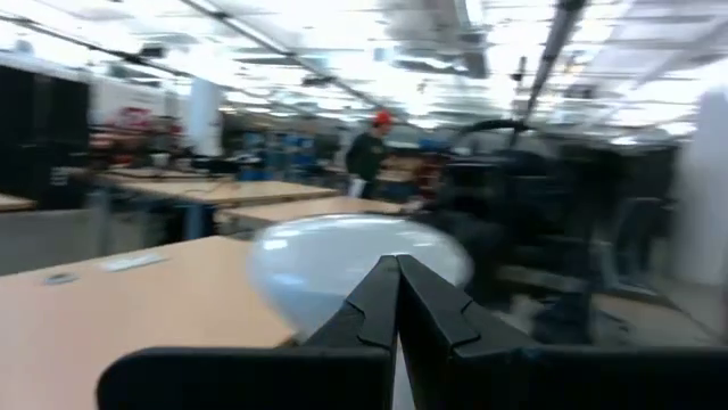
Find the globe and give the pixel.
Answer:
(342, 256)

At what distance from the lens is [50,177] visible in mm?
3076

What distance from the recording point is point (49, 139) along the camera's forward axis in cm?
307.5

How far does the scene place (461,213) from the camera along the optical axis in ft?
0.898

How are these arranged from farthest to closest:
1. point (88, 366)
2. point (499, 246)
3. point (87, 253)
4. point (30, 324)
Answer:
point (87, 253) > point (30, 324) > point (88, 366) > point (499, 246)

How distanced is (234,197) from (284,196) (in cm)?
53.9

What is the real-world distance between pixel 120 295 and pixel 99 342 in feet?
0.746

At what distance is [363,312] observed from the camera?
6.9 cm

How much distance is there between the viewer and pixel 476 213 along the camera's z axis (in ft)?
0.897

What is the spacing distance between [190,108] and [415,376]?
4993mm

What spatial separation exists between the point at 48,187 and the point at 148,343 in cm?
334.0

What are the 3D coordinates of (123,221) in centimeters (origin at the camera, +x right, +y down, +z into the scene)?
(-202.3, 11.1, 304.2)

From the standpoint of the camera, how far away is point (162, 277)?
1000mm

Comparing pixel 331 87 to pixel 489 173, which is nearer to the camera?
pixel 489 173

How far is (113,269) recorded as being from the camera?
1016 mm

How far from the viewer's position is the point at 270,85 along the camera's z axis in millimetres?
5027

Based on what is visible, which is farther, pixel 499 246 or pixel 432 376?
pixel 499 246

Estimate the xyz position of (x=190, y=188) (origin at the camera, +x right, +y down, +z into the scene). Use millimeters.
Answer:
(-1255, -140, 2618)
